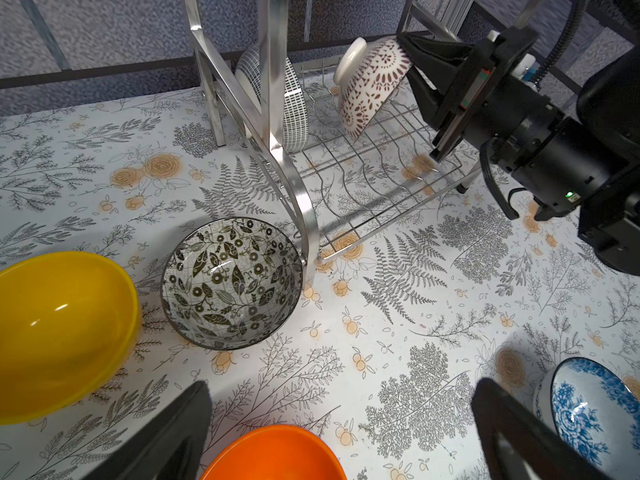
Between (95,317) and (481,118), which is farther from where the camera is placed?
(95,317)

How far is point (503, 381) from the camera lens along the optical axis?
30.1 centimetres

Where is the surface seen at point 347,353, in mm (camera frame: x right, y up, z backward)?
(30, -113, -287)

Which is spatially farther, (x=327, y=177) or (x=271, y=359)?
(x=327, y=177)

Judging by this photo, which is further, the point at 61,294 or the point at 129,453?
the point at 61,294

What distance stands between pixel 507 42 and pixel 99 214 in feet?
1.356

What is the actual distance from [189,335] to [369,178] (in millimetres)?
310

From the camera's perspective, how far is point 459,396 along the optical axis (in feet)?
0.937

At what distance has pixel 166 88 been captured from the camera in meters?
0.440

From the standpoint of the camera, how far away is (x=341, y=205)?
15.01 inches

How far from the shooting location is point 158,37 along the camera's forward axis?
39.1 cm

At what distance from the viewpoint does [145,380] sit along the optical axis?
0.250 m

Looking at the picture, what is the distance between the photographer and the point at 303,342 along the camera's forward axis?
11.26 inches

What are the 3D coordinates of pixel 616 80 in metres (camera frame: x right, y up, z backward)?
(0.186, 0.094, -0.155)

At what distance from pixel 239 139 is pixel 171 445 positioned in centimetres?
38.3

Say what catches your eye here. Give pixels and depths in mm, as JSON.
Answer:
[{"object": "dark floral bowl", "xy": [231, 283], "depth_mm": 292}, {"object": "yellow bowl", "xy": [42, 332], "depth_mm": 239}, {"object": "white lattice bowl", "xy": [294, 107], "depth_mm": 277}, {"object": "orange bowl", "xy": [276, 453], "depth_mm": 213}]

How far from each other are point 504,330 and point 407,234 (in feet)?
0.552

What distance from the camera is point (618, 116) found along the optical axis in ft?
0.514
